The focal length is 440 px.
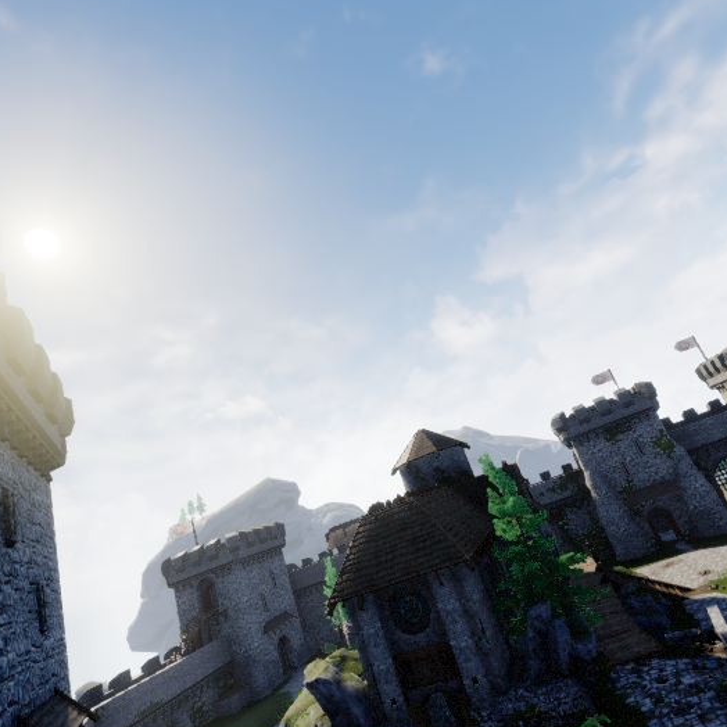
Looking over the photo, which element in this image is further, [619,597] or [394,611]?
[619,597]

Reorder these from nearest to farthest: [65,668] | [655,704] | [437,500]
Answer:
[655,704]
[65,668]
[437,500]

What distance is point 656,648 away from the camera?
17.7 metres

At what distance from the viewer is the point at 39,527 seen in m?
16.8

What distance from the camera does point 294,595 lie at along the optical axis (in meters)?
64.8

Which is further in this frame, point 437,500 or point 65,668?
point 437,500

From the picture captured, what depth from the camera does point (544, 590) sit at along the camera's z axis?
20.1 metres

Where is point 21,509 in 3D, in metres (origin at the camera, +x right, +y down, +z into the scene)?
(-10.96, 4.77, 15.02)

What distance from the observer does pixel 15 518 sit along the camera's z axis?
13.6 meters

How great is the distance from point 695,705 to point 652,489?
4021 centimetres

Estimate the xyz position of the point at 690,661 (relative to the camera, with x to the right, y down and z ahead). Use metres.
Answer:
(12.62, 11.46, 16.31)

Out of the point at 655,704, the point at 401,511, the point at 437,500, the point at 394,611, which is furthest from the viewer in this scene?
the point at 437,500

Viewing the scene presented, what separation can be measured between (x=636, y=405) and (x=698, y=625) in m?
31.8

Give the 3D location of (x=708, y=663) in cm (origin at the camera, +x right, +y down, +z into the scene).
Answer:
(1289, 1121, 1576)

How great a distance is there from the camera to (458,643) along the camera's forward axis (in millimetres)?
18669

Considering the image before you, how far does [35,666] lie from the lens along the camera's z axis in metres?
13.7

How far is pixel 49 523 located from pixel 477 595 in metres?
18.2

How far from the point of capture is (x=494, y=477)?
2244 cm

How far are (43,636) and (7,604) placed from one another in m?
3.76

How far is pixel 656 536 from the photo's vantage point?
156ft

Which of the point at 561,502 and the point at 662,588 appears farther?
the point at 561,502

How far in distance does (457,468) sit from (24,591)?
84.5ft

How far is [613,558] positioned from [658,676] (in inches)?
1553
